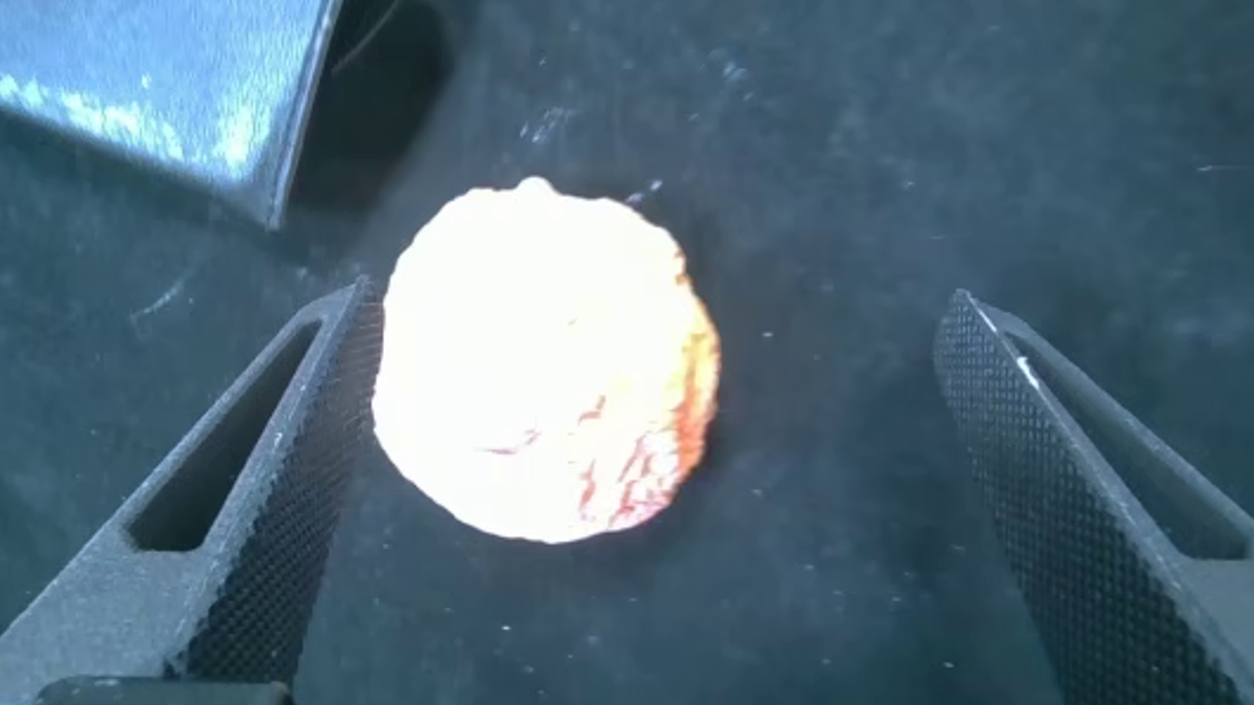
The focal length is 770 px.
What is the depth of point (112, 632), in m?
0.068
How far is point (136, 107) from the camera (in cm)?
16.6
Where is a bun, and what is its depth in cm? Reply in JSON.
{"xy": [547, 367], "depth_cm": 14.1}
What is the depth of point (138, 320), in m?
0.198
